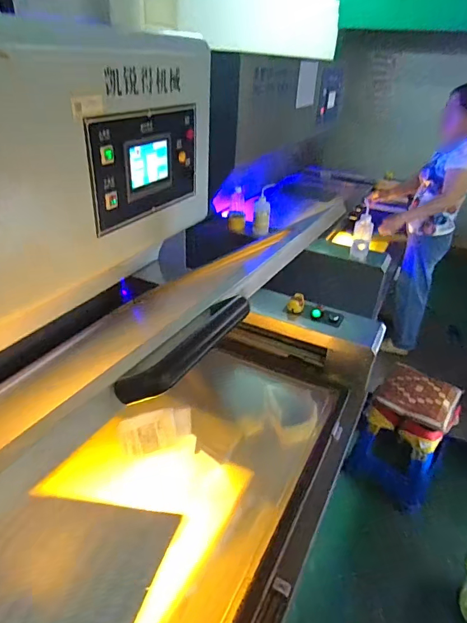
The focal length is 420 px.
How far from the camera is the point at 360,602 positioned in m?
1.661

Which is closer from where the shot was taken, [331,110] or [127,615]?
[127,615]

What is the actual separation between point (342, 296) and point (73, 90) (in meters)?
1.365

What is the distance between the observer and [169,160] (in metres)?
1.124

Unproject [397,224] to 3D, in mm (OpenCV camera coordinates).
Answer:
(912, -480, 2324)

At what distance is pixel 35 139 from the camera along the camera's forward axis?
0.774 m

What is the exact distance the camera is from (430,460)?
1.772 metres

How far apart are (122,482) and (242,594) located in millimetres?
410

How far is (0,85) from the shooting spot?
0.686 meters

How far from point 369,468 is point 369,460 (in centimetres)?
3.5

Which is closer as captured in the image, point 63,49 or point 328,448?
point 63,49

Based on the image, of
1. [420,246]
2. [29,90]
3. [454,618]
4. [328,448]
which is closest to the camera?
[29,90]

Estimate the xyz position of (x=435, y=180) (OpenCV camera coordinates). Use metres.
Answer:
(1.025, -0.662, 2.121)

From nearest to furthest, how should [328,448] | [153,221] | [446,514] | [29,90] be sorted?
[29,90]
[328,448]
[153,221]
[446,514]

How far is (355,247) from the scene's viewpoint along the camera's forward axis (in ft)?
5.572

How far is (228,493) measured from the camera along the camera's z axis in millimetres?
1055

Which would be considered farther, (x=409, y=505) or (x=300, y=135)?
(x=300, y=135)

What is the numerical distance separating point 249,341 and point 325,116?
185.1cm

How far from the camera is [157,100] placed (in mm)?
1017

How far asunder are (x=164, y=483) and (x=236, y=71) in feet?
4.577

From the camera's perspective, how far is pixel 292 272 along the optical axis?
199.7 centimetres

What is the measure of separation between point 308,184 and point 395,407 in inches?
56.94

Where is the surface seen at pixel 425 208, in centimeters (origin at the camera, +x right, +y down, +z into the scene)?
(102.6, -55.2, 224.0)
